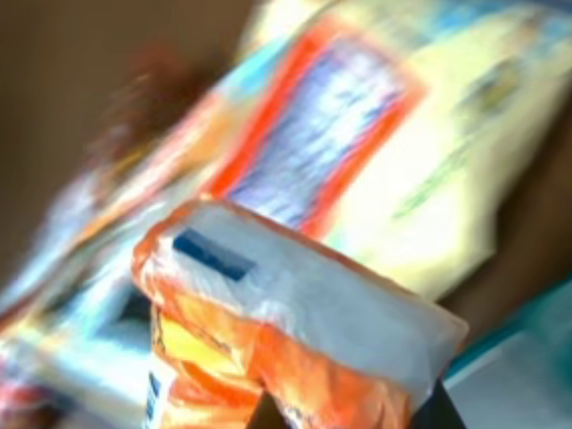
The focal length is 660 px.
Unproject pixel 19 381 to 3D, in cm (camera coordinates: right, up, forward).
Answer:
(-9.4, -5.9, 24.0)

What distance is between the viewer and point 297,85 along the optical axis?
203 mm

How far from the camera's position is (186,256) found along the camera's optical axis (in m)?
0.093

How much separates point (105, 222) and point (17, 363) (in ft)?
0.196

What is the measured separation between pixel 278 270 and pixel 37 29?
0.287 m

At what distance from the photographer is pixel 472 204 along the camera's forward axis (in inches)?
8.52

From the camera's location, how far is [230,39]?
11.86 inches

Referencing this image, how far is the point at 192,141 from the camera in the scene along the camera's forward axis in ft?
0.695

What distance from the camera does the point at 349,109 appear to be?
203 mm

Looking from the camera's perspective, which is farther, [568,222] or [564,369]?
[568,222]

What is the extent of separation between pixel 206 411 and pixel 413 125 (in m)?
0.134

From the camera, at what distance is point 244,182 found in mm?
210

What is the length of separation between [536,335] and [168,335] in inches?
5.62

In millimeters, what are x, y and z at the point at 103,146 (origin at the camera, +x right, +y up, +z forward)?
(-71, 27, 261)

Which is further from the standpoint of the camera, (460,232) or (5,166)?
(5,166)

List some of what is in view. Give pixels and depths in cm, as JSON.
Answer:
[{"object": "orange packet", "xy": [270, 331], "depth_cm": 8.6}]

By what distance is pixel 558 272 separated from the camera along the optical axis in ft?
0.771

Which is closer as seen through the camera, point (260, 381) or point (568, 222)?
point (260, 381)
